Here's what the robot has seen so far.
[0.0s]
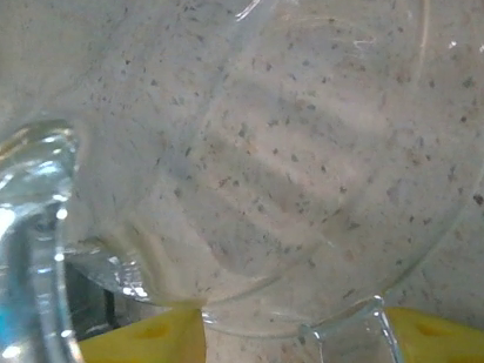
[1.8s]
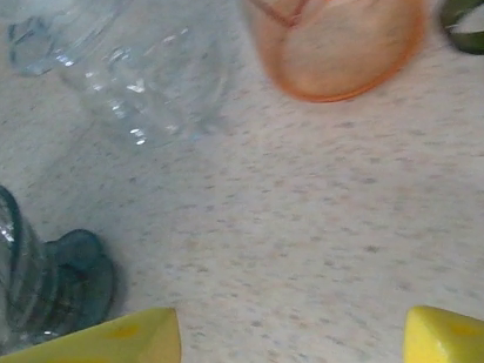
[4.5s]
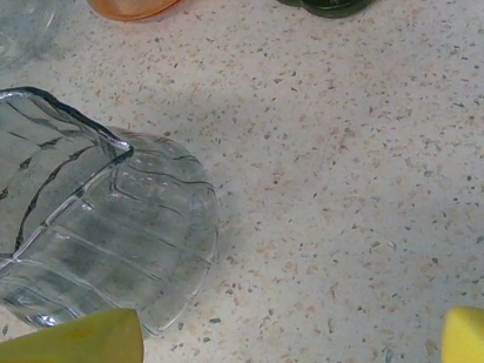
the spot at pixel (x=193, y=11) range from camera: 12.0 inches.
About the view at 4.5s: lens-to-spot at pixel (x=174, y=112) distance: 10.9 inches.
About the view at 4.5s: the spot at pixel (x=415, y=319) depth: 7.3 inches.
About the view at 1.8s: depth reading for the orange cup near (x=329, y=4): 12.0 inches.
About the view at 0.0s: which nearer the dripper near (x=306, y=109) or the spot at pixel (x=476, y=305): The spot at pixel (x=476, y=305).
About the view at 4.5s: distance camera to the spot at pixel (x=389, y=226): 8.0 inches.
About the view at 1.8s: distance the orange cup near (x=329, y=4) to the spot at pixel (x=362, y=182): 5.4 inches.
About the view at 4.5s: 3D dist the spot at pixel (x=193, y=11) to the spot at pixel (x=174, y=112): 3.0 inches.
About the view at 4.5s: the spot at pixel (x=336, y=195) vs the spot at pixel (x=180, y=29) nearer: The spot at pixel (x=336, y=195).
